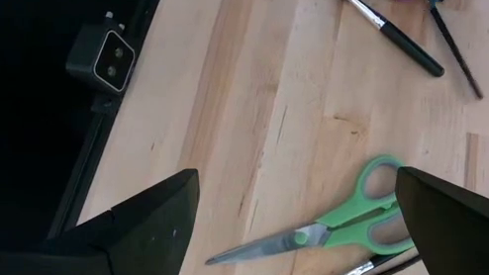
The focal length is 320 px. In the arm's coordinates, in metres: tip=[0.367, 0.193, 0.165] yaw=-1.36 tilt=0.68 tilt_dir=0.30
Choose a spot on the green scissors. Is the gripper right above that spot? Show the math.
Green scissors: at (324, 234)
Spot straight below the gripper: (303, 215)
Gap right in the picture ~ 0.016 m
Gap up in the picture ~ -0.016 m
Picture right, in the arm's axes = (cos(yaw), sin(yaw)) = (cos(-1.36), sin(-1.36)) = (0.209, -0.978)
Picture up, in the arm's axes = (-sin(yaw), cos(yaw)) = (0.978, 0.209)
Move = gap right * picture right + gap up * picture up = 0.016 * (0.209, -0.978) + (-0.016) * (0.978, 0.209) = (-0.012, -0.019) m
Goal = tip + move = (0.367, 0.193) + (-0.012, -0.019) = (0.355, 0.174) m
Length of the move = sqrt((-0.012)**2 + (-0.019)**2) = 0.022 m
Lined up (within 0.02 m)? 0.022 >= 0.02, so no
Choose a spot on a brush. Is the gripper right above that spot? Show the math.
Brush: at (388, 29)
Spot straight below the gripper: (303, 215)
Gap right in the picture ~ 0.086 m
Gap up in the picture ~ 0.172 m
Picture right, in the arm's axes = (cos(yaw), sin(yaw)) = (cos(-1.36), sin(-1.36)) = (0.209, -0.978)
Picture up, in the arm's axes = (-sin(yaw), cos(yaw)) = (0.978, 0.209)
Move = gap right * picture right + gap up * picture up = 0.086 * (0.209, -0.978) + 0.172 * (0.978, 0.209) = (0.186, -0.048) m
Goal = tip + move = (0.367, 0.193) + (0.186, -0.048) = (0.553, 0.145) m
Length of the move = sqrt(0.186**2 + (-0.048)**2) = 0.192 m
Lined up (within 0.02 m)? 0.192 >= 0.02, so no
